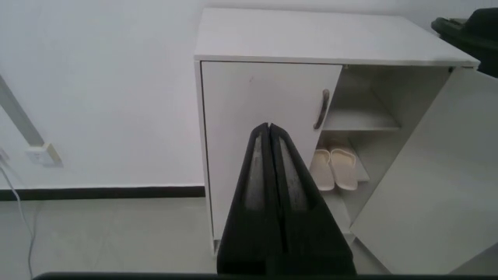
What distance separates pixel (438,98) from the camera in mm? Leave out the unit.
498
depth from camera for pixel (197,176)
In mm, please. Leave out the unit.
982
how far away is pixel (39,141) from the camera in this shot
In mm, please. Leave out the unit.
804
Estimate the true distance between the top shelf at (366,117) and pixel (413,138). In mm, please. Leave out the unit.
119
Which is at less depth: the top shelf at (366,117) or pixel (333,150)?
top shelf at (366,117)
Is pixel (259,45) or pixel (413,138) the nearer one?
pixel (259,45)
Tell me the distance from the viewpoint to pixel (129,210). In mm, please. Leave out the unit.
999
